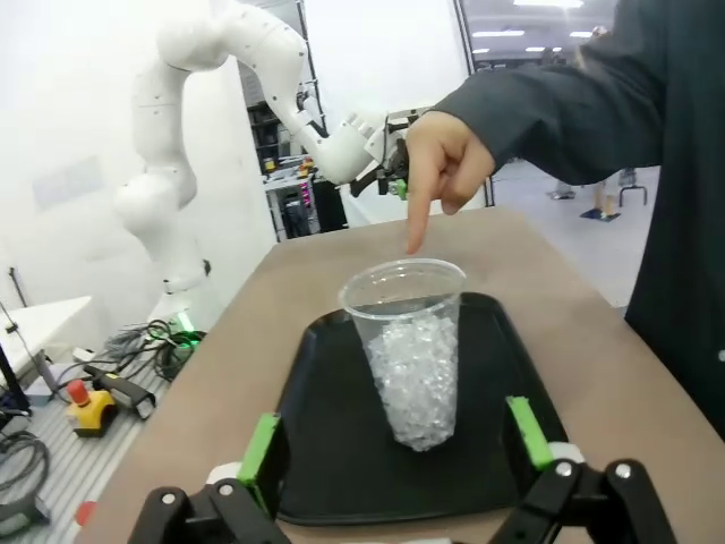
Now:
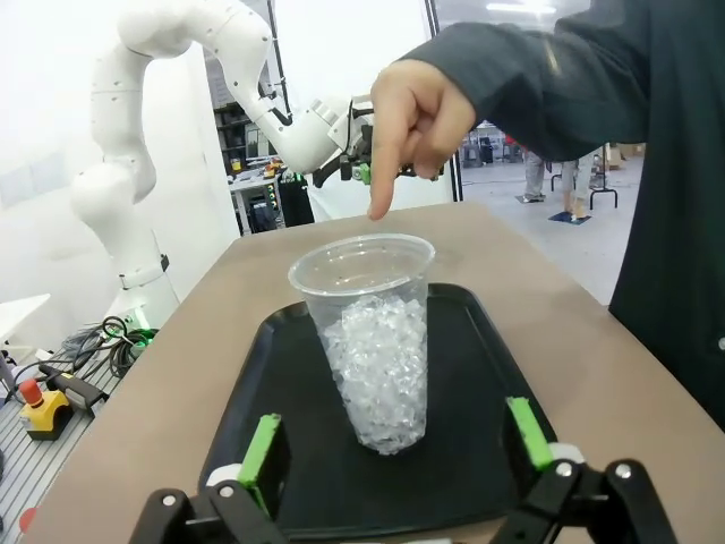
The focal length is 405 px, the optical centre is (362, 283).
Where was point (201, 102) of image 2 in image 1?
[235, 107]
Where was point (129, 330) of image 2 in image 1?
[173, 332]
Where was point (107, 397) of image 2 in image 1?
[152, 396]
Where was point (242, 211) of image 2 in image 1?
[277, 210]
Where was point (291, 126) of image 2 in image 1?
[329, 138]
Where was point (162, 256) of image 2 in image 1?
[205, 262]
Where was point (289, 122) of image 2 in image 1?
[326, 134]
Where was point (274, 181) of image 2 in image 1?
[307, 181]
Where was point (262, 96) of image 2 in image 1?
[300, 109]
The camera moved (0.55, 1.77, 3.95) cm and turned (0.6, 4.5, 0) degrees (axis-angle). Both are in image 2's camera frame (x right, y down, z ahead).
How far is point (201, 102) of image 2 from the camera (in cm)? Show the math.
Match in image 1: (235, 107)
Lens distortion: too large to triangulate
Estimated depth: about 162.4 cm
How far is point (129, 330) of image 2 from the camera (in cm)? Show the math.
Match in image 1: (173, 332)
Lens distortion: too large to triangulate
Estimated depth: about 73.5 cm
